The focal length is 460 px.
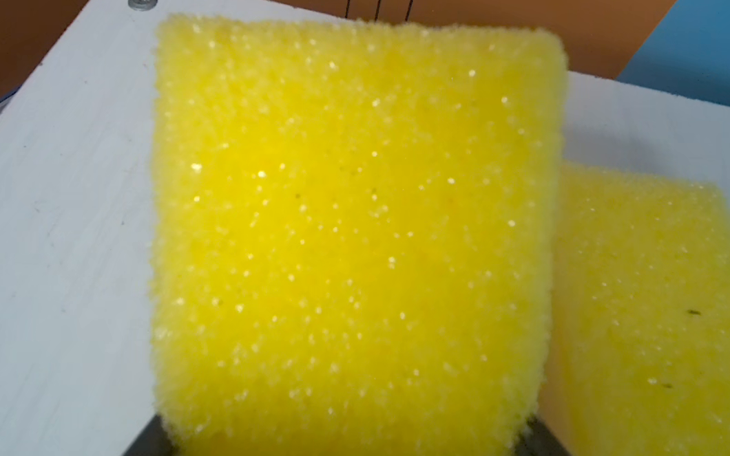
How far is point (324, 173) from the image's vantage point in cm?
6.7

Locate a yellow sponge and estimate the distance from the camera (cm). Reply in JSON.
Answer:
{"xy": [352, 233], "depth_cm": 6.9}

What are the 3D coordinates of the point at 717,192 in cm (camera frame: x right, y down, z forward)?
(11.9, -1.2, 15.9)

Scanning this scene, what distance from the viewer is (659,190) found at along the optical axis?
0.512ft

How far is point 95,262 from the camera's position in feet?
0.45

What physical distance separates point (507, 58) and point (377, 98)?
19 millimetres

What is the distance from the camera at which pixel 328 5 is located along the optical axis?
0.52 metres

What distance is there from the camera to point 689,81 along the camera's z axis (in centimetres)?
36.6

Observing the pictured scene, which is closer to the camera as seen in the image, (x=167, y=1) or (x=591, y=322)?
(x=591, y=322)

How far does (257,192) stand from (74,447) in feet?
0.29

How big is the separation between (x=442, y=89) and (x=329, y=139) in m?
0.02

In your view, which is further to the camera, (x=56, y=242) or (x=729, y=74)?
(x=729, y=74)

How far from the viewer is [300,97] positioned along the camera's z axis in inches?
2.53

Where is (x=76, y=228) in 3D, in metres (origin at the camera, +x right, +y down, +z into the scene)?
(-0.088, -0.001, 0.140)

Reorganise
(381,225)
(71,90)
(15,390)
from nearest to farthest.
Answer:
(381,225), (15,390), (71,90)

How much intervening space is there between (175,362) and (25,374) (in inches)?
3.01

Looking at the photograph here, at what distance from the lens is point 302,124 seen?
65mm

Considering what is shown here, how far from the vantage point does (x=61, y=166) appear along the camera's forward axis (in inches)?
5.84
